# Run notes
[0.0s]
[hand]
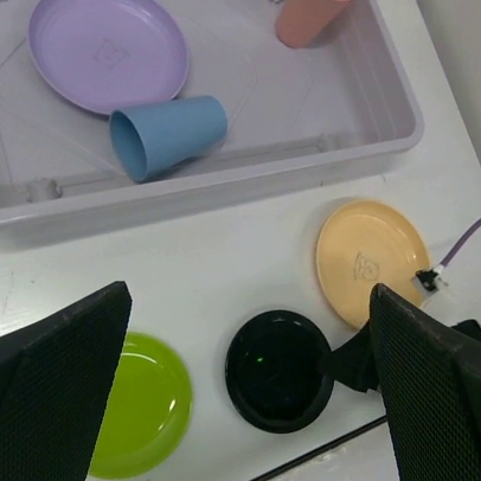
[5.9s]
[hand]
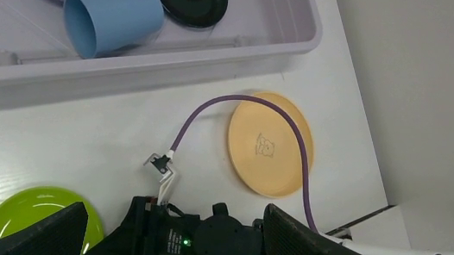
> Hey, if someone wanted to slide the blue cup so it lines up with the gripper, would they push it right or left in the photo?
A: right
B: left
A
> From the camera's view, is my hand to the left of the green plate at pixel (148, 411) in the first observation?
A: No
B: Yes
A
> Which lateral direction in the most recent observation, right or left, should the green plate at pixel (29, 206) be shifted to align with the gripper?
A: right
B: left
A
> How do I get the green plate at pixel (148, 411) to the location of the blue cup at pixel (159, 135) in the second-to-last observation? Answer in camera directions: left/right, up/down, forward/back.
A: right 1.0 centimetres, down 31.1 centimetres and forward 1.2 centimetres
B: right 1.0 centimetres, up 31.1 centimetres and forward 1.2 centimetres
B
